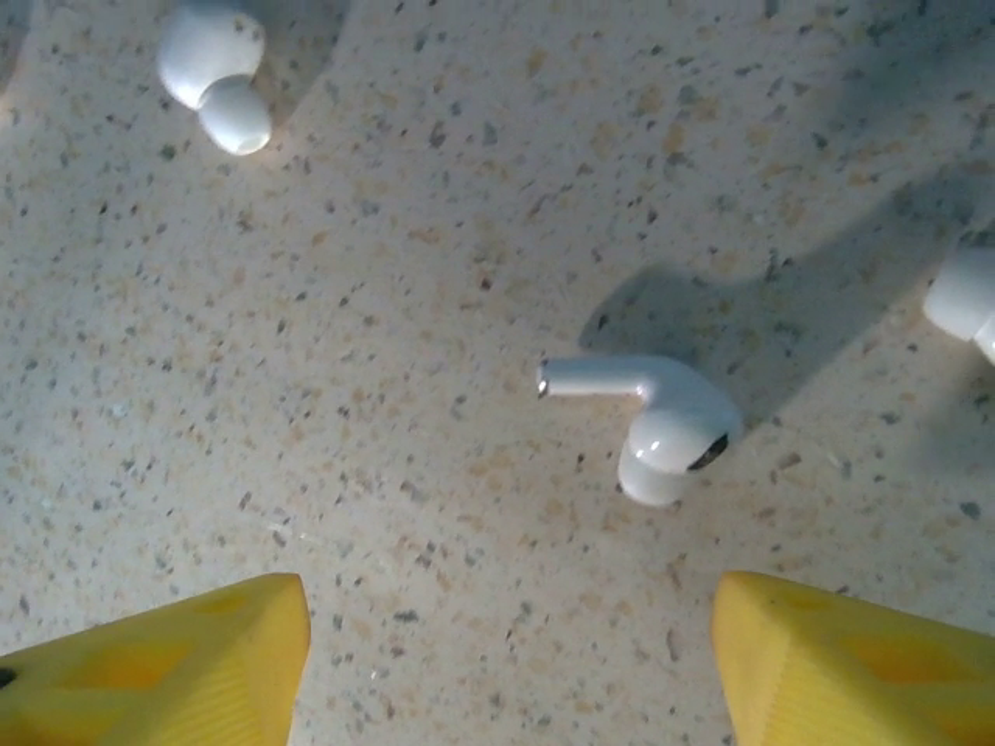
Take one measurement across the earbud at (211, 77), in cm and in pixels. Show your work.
True size ≈ 1.6 cm
Opposite edges: (162, 82), (253, 74)
Size in pixels = √((253 - 162)² + (82 - 74)²) = 91 px
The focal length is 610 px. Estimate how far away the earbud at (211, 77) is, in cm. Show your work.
Distance = focal length × true size / size in pixels = 610 × 1.6 / 91 = 10.7 cm
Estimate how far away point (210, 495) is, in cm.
14.1
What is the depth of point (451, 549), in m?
0.122
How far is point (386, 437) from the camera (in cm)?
12.2
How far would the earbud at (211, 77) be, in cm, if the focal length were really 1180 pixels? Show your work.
Distance = focal length × true size / size in pixels = 1180 × 1.6 / 91 = 20.7 cm
